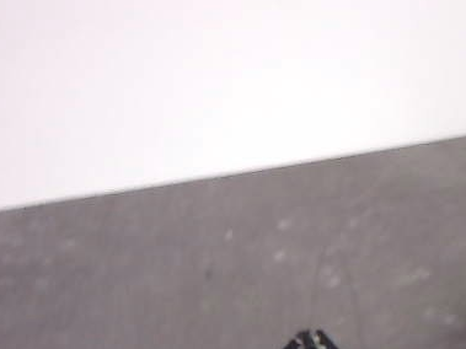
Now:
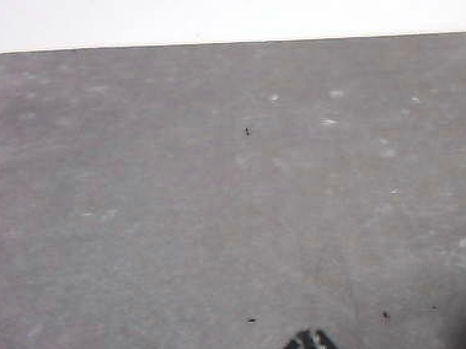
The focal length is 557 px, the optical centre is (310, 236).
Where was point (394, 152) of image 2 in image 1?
[337, 281]
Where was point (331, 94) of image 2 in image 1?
[279, 225]
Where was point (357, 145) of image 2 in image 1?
[305, 277]
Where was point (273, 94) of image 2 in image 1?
[228, 231]
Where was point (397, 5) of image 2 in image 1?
[329, 133]
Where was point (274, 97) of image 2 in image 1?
[230, 235]
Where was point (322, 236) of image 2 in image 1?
out of view
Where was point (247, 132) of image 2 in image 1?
[208, 274]
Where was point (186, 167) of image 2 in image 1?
[156, 318]
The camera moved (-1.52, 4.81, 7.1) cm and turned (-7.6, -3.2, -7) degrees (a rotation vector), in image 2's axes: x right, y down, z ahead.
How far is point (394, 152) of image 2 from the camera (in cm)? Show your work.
Same point in image 1: (337, 281)
Lens distortion: small
With the camera's turn undone = (337, 281) rotated by (7.6, 3.2, 7) degrees = (367, 212)
Disparity in y = 212 - 152 = 60 px
Pixels from centre = 212 - 236 = -24 px
Depth = (focal length × move down - pixels from centre × move ahead) / disparity = (557 × 4.81 - (-24) × 7.1) / 60 = (2679.17 - (-170.4)) / 60 = 2849.57 / 60 = 47.5 cm
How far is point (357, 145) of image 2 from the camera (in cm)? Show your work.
Same point in image 1: (305, 277)
Lens distortion: small
With the camera's turn undone = (305, 277) rotated by (7.6, 3.2, 7) degrees = (336, 204)
Disparity in y = 204 - 145 = 59 px
Pixels from centre = 204 - 236 = -32 px
Depth = (focal length × move down - pixels from centre × move ahead) / disparity = (557 × 4.81 - (-32) × 7.1) / 59 = (2679.17 - (-227.2)) / 59 = 2906.37 / 59 = 49.3 cm
